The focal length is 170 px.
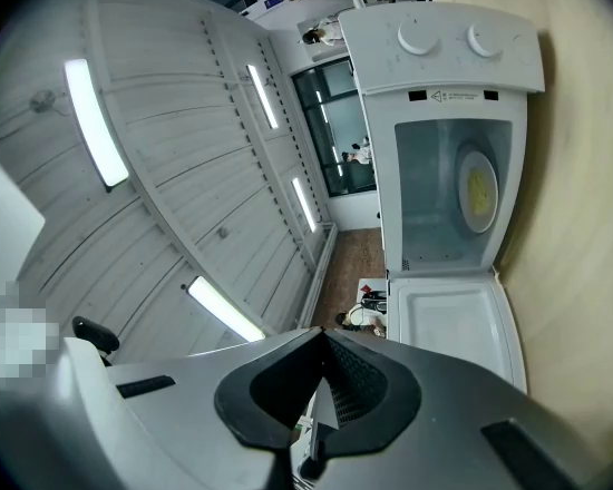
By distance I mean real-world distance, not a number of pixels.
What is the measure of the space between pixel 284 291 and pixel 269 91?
4.077m

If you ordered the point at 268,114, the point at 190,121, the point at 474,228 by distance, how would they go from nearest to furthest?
the point at 474,228 < the point at 190,121 < the point at 268,114

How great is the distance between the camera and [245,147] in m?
2.415

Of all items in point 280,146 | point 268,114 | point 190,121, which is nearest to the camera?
point 190,121

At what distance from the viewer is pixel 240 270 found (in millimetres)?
2271

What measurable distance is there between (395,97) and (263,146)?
2936 mm

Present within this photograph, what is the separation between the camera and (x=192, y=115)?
5.141 ft

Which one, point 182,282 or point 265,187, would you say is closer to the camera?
point 182,282

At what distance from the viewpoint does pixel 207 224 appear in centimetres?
187.7

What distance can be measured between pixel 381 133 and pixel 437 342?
335 millimetres

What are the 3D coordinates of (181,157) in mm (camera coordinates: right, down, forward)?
(-1408, -954, 1540)

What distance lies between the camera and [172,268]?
149.2 centimetres

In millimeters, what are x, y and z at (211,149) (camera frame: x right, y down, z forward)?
(-1250, -1215, 1881)

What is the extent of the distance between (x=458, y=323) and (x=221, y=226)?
2304mm

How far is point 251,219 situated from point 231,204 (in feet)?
1.345

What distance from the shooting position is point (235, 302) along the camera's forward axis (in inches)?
76.74

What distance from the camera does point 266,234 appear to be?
281.9 cm

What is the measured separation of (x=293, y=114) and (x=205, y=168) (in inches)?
108.19

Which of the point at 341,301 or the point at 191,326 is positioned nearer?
the point at 191,326

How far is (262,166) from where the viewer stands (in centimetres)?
274.6

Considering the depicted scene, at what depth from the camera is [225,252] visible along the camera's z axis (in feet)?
6.817

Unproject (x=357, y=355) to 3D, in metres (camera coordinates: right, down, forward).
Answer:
(0.024, 0.054, 0.071)

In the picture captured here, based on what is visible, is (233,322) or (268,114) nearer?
(233,322)
